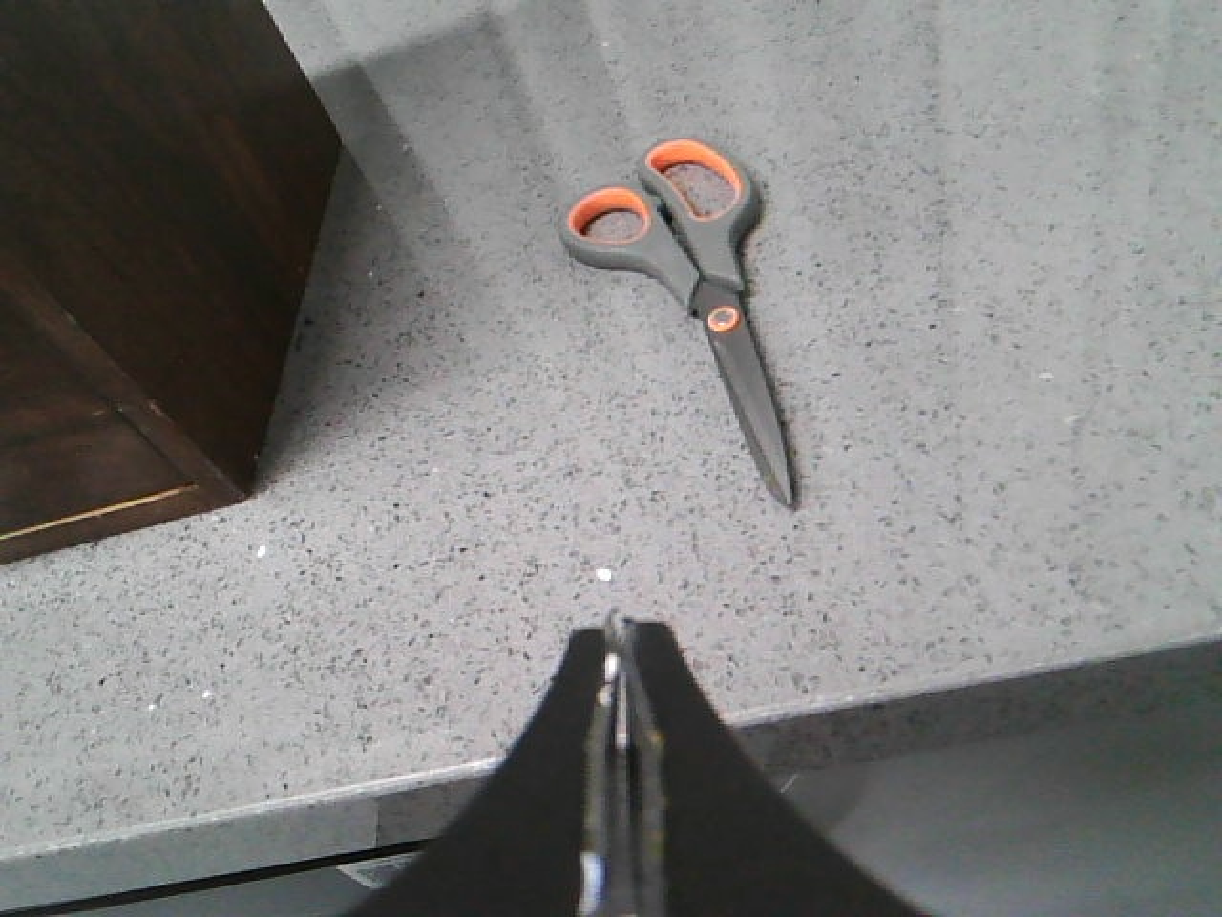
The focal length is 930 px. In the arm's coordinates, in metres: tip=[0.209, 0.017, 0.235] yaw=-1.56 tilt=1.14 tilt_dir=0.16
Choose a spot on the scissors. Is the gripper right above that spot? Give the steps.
Scissors: pixel (684, 247)
Spot straight below the gripper: below the image
Error right in the image ≈ -0.005 m
Error up in the image ≈ 0.246 m
Image right, in the arm's axes = (cos(yaw), sin(yaw)) = (cos(-1.56), sin(-1.56)) = (0.011, -1.000)
Image up, in the arm's axes = (-sin(yaw), cos(yaw)) = (1.000, 0.011)
Move = error right · image right + error up · image up = -0.005 · (0.011, -1.000) + 0.246 · (1.000, 0.011) = (0.246, 0.008) m
Goal = tip + move = (0.209, 0.017) + (0.246, 0.008) = (0.455, 0.025) m
Length of the move = √(0.246² + 0.008²) = 0.246 m
Lined up (within 0.02 m)? 0.246 ≥ 0.02, so no
